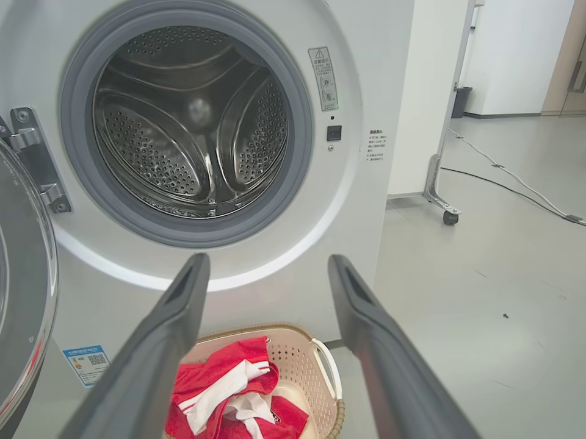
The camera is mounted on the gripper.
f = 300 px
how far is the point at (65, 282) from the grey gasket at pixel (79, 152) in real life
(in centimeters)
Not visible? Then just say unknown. 19.4
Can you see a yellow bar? No.
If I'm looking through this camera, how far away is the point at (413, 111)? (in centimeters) 101.5
